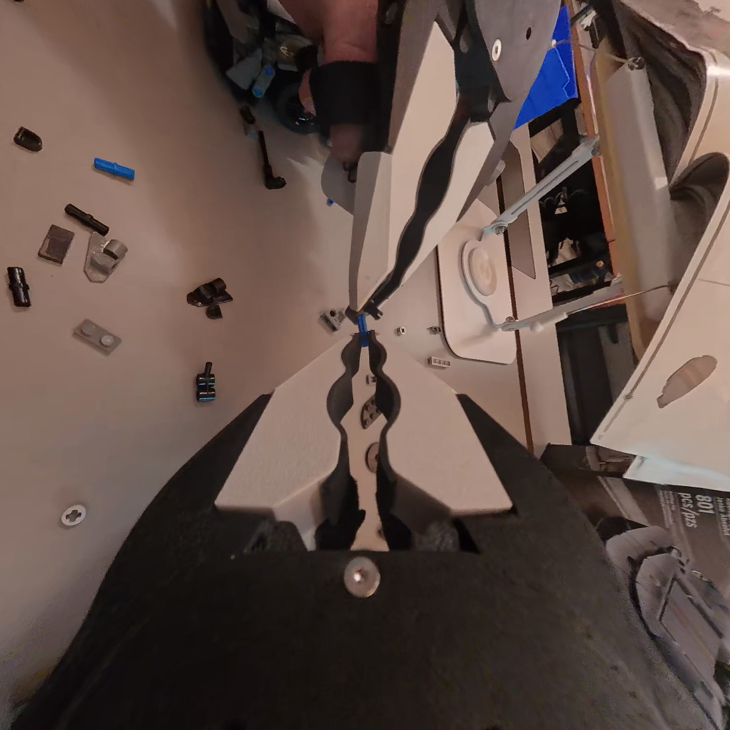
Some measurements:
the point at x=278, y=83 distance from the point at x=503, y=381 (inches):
15
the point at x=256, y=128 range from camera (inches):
8
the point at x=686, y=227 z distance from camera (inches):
9
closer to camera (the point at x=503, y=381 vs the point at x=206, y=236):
point at x=206, y=236
